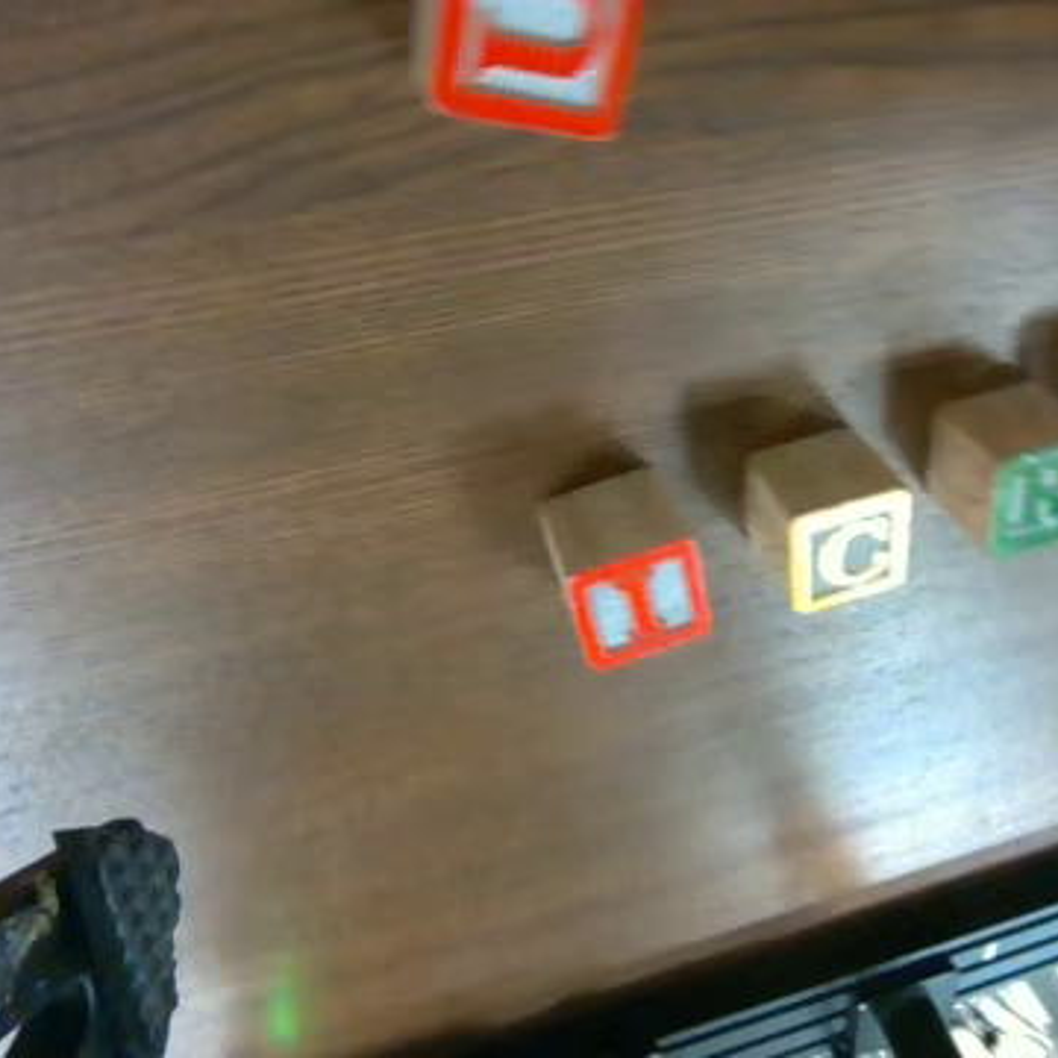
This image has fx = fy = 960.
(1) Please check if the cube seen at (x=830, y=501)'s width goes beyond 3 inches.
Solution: nope
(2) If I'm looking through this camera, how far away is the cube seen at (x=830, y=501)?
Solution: about 8.5 inches
